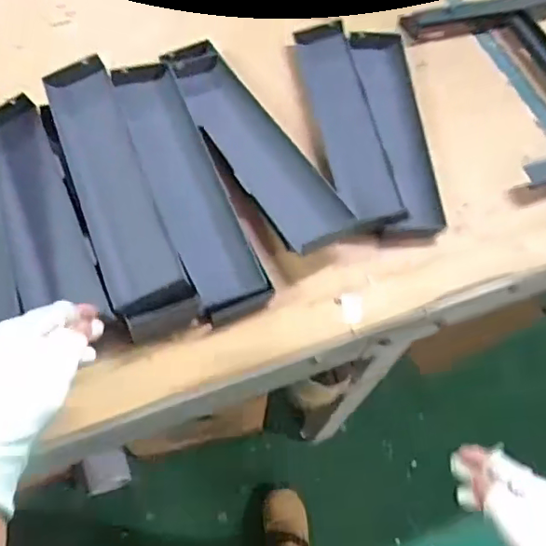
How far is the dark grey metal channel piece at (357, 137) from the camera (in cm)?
74.1
